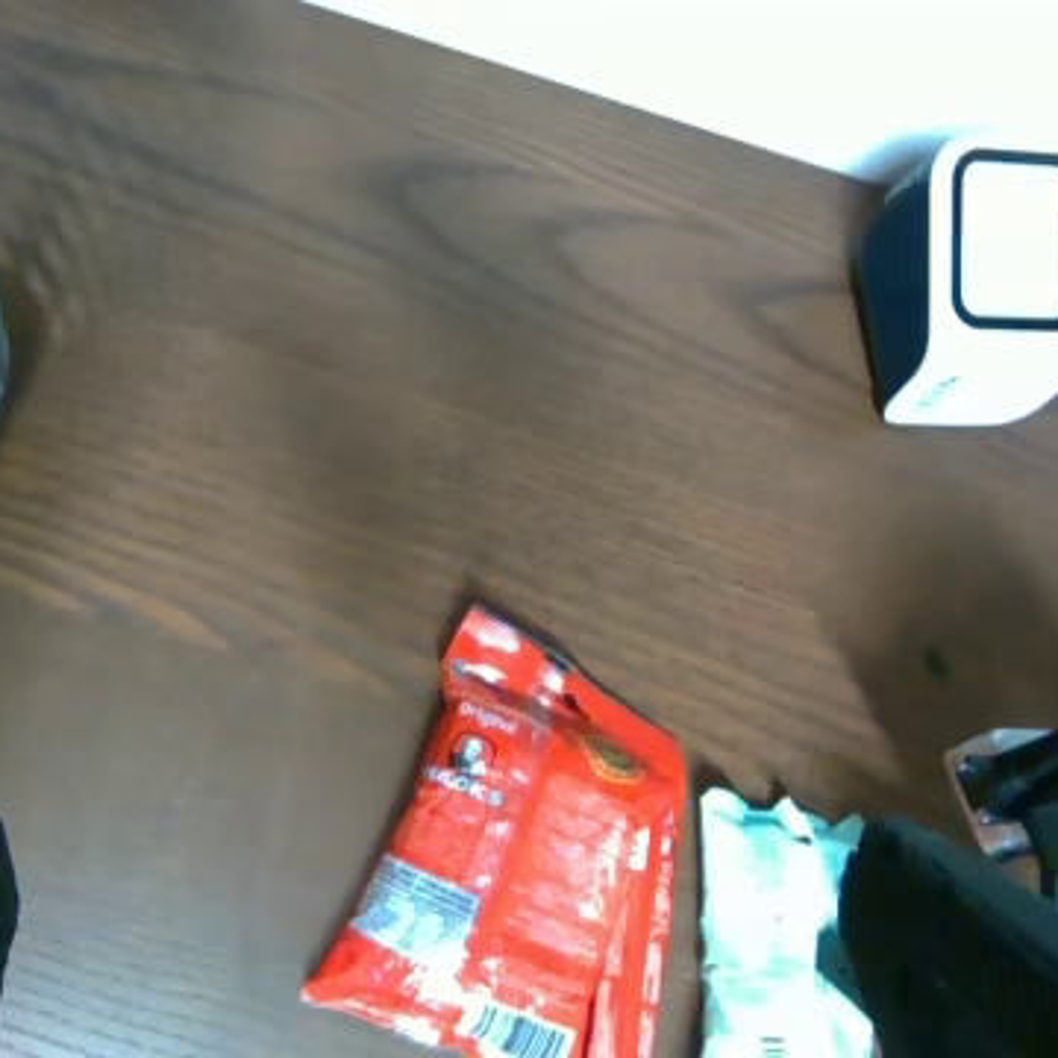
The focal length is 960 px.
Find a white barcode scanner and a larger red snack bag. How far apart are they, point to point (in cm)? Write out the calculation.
White barcode scanner: pixel (974, 251), depth ≈ 44.5 cm
Larger red snack bag: pixel (504, 944), depth ≈ 36.3 cm
Difference in the image plane ≈ 36.9 cm
Depth difference = 44.5 - 36.3 = 8.2 cm
Total distance = √(difference in the image plane² + depth difference²) = √(36.9² + 8.2²) = 37.8 cm
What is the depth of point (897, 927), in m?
0.09
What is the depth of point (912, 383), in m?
0.46
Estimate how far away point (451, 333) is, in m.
0.48
